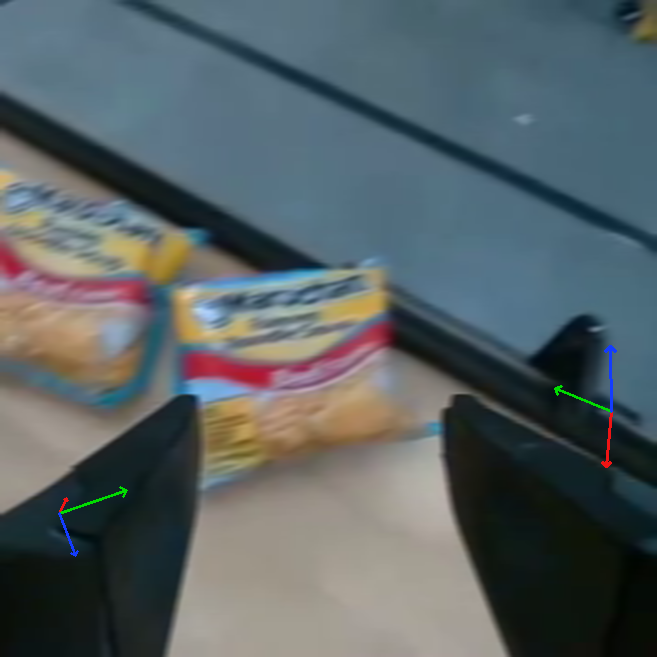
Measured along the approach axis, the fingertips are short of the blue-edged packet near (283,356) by 18.7 centimetres.
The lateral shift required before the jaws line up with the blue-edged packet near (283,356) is 0.8 centimetres left.
